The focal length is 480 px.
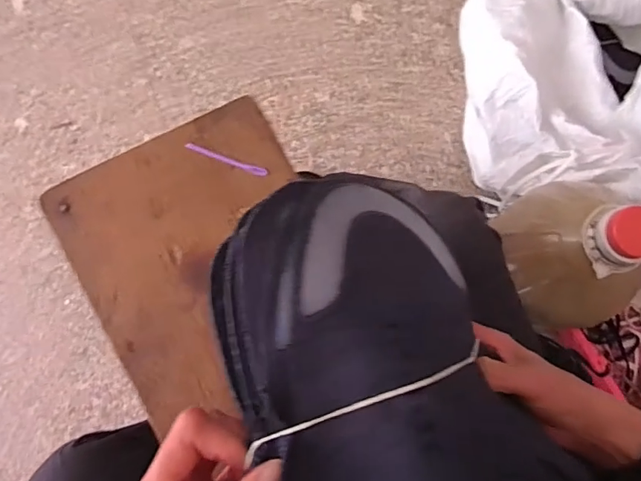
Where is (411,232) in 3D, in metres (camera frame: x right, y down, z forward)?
(0.064, -0.005, 0.325)

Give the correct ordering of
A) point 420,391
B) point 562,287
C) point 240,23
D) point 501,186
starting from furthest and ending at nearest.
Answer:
1. point 240,23
2. point 501,186
3. point 562,287
4. point 420,391

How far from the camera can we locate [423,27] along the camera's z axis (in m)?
1.004

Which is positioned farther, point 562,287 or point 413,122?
point 413,122

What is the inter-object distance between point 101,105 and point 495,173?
73.6 centimetres

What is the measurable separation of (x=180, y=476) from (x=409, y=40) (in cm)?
92.0

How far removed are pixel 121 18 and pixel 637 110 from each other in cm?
94.2

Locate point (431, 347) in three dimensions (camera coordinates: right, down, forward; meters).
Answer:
(0.069, 0.066, 0.282)

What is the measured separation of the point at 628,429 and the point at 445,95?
2.484 feet

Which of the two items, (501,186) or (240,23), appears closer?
(501,186)

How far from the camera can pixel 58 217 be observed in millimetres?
497

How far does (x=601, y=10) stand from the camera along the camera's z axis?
0.817 meters

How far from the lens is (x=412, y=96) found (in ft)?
3.152

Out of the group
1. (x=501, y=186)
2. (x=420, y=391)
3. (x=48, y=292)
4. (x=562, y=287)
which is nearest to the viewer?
(x=420, y=391)

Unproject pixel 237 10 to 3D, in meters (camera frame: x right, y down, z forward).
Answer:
(-0.153, -0.442, 1.004)

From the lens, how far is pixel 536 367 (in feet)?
1.110

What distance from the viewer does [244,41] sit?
3.259 feet

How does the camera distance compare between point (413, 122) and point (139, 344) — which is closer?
point (139, 344)

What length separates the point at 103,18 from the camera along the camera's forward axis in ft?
3.307

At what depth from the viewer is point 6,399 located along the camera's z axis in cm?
87.5

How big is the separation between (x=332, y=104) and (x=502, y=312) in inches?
25.10

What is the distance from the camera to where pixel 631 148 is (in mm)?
679

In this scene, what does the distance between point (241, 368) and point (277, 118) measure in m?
0.760
